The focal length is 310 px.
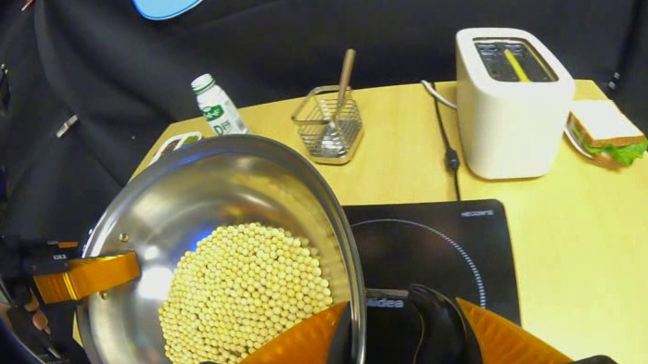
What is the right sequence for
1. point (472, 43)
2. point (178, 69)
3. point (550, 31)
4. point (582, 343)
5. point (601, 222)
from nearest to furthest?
point (582, 343)
point (601, 222)
point (472, 43)
point (550, 31)
point (178, 69)

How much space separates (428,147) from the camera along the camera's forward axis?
0.45 meters

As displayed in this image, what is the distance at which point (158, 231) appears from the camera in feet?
0.82

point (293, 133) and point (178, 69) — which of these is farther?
point (178, 69)

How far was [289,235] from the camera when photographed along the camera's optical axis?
22.2cm

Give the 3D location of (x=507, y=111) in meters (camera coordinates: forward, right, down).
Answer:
(0.256, 0.185, -0.084)

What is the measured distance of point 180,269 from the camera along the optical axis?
0.813 feet

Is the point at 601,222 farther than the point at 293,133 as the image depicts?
No

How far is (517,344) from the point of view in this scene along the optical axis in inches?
2.93

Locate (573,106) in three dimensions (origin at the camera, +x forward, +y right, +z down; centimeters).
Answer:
(31.9, 36.8, -13.2)

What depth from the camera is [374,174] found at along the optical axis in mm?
448

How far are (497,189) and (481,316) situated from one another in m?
0.29

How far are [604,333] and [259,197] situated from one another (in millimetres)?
366

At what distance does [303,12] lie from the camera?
1.953 ft

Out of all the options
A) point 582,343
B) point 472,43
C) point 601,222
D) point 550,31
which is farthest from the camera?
point 550,31

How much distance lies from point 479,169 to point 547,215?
0.372ft

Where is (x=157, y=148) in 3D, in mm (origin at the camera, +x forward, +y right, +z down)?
(779, -502, -103)

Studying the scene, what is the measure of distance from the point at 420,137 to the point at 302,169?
1.159ft

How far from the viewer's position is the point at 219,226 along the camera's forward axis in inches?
10.02

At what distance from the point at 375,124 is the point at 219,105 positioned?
289mm

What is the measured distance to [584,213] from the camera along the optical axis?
258mm

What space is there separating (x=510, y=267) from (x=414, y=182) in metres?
0.20
